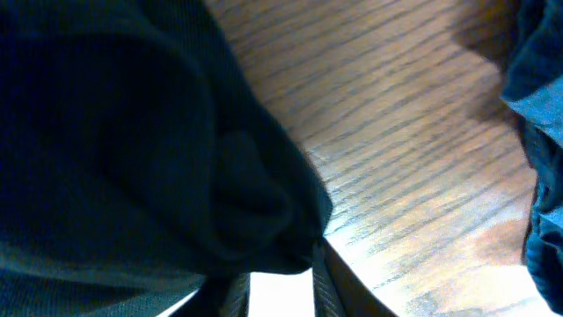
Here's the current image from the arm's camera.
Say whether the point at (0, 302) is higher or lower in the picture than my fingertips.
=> Lower
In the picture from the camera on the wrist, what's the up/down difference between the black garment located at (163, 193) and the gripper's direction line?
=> Up: 29 millimetres
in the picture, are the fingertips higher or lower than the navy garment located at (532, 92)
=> Lower
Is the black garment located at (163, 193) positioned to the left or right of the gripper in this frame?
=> Left
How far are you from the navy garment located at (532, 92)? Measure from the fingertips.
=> 84 millimetres
